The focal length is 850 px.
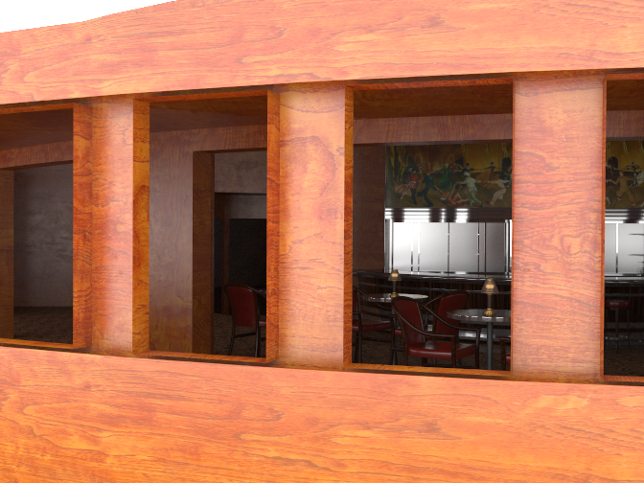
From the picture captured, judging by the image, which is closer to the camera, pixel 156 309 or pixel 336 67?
pixel 336 67

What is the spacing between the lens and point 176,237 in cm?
792

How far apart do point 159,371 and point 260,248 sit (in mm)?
24220

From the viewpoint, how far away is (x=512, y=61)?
4.02 metres

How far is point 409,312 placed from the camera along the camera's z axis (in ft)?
21.9

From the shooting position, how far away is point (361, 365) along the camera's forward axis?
4401 millimetres

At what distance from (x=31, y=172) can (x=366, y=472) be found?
1220 cm

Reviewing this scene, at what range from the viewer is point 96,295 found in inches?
201

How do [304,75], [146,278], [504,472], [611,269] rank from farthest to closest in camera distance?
[611,269]
[146,278]
[304,75]
[504,472]

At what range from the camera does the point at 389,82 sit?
4414 millimetres

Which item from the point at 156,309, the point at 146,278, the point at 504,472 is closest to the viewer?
the point at 504,472

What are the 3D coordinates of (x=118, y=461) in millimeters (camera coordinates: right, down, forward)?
(-1142, 1233, 4768)

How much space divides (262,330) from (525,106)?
7.70m

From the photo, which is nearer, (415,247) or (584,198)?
(584,198)

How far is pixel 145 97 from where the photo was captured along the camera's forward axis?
4.94 m

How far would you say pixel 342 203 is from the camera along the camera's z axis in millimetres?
4498

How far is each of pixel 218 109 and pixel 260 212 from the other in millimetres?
10063

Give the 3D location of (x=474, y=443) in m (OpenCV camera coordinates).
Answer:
(0.74, 0.97, 4.08)

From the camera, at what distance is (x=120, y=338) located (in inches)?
198

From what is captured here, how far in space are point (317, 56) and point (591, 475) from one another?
95.6 inches

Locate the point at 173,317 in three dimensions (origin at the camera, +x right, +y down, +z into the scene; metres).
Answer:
(-1.38, 0.71, 7.94)

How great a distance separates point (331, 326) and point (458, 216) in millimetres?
11793

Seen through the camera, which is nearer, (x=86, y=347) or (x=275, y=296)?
(x=275, y=296)
